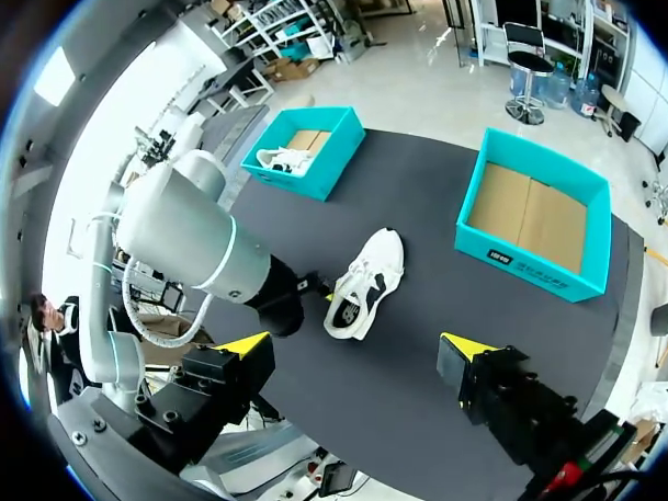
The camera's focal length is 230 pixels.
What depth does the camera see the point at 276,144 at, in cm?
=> Maybe 88.8 centimetres.
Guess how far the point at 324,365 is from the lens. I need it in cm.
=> Around 56.5 centimetres.
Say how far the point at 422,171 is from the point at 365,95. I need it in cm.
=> Straight line: 200.2 centimetres.
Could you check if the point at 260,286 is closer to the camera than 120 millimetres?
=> no
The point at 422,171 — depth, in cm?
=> About 61.0 centimetres from the camera.
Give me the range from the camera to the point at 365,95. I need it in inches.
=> That's 80.0 inches.
